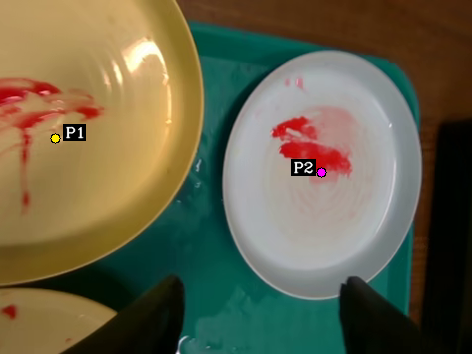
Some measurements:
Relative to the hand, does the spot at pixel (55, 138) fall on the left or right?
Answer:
left
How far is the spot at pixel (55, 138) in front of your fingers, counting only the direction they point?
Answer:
about 0.091 metres
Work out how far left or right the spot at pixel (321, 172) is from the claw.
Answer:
0.047 metres right
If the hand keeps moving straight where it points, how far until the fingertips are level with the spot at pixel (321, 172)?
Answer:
about 0.161 metres
